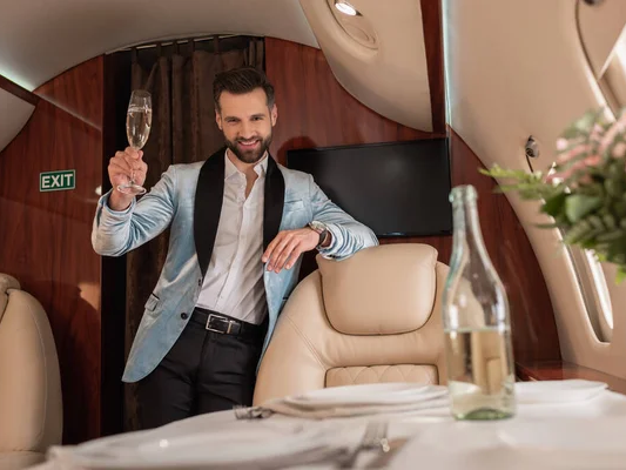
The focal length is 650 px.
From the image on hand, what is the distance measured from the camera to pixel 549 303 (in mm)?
2574

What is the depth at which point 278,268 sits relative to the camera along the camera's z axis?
2010mm

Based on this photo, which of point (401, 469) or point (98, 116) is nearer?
point (401, 469)

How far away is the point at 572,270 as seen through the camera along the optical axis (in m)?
2.18

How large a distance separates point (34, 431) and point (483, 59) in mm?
1987

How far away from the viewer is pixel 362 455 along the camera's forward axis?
0.59 meters

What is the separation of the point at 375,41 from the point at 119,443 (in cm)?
185

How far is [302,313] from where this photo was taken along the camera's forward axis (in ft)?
6.88

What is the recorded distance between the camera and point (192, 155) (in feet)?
10.0

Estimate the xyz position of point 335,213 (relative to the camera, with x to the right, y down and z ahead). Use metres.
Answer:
(0.09, -0.09, 2.53)

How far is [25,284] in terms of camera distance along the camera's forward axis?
10.1 feet

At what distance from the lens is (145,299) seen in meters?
3.03

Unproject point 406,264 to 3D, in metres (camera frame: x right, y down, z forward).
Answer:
(0.30, 0.10, 2.07)

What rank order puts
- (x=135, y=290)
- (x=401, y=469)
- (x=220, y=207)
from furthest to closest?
(x=135, y=290), (x=220, y=207), (x=401, y=469)

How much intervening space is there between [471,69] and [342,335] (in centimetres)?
96

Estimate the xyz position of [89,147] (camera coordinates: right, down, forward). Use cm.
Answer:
(-106, -42, 307)

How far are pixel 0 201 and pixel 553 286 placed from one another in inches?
101

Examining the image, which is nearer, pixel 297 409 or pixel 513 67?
pixel 297 409

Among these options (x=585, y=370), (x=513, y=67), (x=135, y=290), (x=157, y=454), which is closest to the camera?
(x=157, y=454)

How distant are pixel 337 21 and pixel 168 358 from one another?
4.42ft

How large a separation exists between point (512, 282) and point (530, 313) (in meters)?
0.14

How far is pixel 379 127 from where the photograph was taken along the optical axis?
9.45ft

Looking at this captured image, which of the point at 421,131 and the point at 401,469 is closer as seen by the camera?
the point at 401,469
